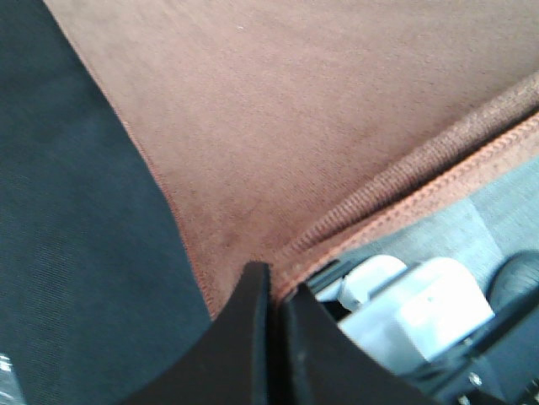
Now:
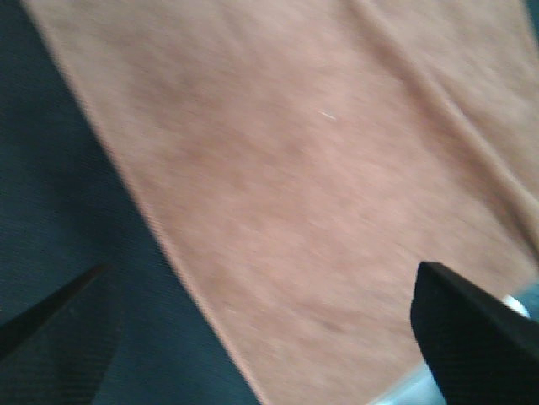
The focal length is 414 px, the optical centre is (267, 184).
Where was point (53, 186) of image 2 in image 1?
[76, 114]
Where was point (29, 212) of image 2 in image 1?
[60, 129]
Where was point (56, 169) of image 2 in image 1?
[78, 103]
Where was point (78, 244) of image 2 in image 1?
[91, 151]
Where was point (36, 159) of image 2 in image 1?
[66, 97]
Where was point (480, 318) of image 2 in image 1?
on the gripper
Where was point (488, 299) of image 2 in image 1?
on the gripper
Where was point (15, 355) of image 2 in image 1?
on the gripper
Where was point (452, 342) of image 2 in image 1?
on the gripper
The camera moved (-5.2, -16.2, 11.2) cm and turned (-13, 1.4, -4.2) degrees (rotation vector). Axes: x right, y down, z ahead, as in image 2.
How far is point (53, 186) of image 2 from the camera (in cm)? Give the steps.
Same point in image 1: (76, 114)
Lens distortion: small
Without the rotation = (76, 114) rotated by (13, -1.4, 4.2) degrees = (59, -6)
Disparity in y = -6 - 186 = -192 px
Pixels from centre = -6 - 184 = -190 px
Depth = (focal length * move down - pixels from centre * move ahead) / disparity = (414 * (-16.2) - (-190) * 11.2) / (-192) = (-6706.8 - (-2128)) / (-192) = -4578.8 / (-192) = 23.8 cm
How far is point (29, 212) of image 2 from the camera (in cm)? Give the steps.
Same point in image 1: (60, 129)
Lens distortion: small
Without the rotation = (60, 129) rotated by (13, -1.4, 4.2) degrees = (42, 10)
Disparity in y = 10 - 212 = -202 px
Pixels from centre = 10 - 184 = -174 px
Depth = (focal length * move down - pixels from centre * move ahead) / disparity = (414 * (-16.2) - (-174) * 11.2) / (-202) = (-6706.8 - (-1948.8)) / (-202) = -4758 / (-202) = 23.6 cm
